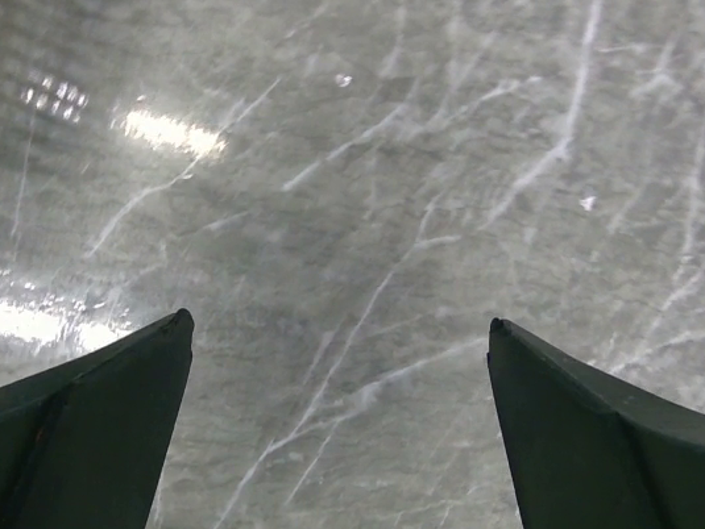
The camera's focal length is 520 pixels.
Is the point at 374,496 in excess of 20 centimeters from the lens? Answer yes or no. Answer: yes
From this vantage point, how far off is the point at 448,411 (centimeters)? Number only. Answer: 33
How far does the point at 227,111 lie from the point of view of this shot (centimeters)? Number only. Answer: 26
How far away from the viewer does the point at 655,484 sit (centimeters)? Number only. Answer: 6
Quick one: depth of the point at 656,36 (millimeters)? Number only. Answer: 327
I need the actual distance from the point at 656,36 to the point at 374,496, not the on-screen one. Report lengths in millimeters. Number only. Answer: 345
